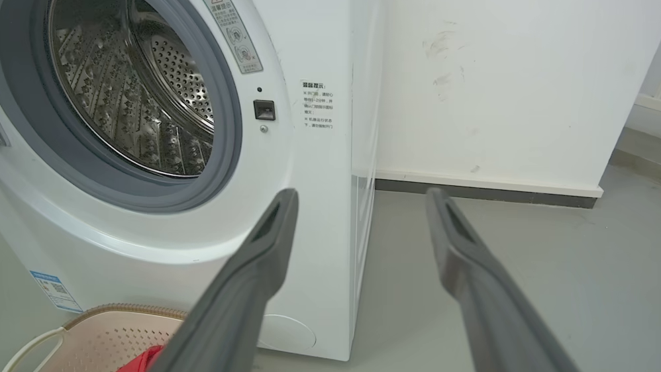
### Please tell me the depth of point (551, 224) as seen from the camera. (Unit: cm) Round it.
90 centimeters

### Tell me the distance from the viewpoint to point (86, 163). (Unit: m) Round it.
0.51 meters

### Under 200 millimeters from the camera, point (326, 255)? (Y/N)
N

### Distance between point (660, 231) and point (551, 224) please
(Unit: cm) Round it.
31 centimeters

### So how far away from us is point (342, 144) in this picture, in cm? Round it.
35 centimeters

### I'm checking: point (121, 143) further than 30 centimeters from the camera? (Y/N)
Y

